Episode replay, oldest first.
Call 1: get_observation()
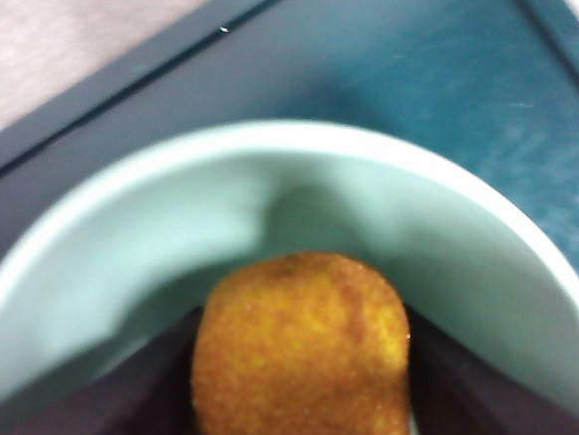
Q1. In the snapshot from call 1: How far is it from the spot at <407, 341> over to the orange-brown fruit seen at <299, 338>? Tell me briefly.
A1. Straight line: 1.0 in.

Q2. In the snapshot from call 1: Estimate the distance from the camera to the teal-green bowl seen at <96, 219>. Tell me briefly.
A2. Around 4.0 in.

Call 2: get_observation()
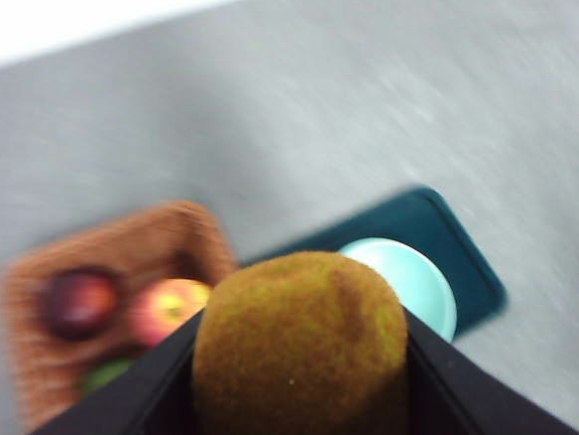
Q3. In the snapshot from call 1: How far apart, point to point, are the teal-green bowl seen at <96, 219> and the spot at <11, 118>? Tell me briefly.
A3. Looks like 2.7 in.

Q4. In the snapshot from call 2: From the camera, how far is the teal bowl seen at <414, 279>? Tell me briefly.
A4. About 17.8 in.

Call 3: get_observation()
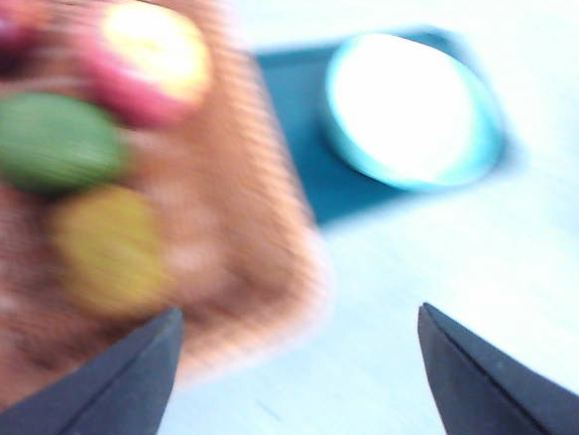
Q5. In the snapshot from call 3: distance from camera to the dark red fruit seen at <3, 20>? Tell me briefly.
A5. Approximately 9.9 in.

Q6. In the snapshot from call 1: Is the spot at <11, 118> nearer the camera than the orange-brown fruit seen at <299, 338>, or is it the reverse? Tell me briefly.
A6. the orange-brown fruit seen at <299, 338>

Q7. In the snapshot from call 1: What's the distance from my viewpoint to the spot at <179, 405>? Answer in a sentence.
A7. The depth is 4.0 in.

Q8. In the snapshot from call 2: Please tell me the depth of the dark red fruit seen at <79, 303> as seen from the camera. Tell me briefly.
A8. Looks like 15.3 in.

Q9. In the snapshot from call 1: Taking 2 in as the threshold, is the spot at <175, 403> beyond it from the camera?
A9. yes

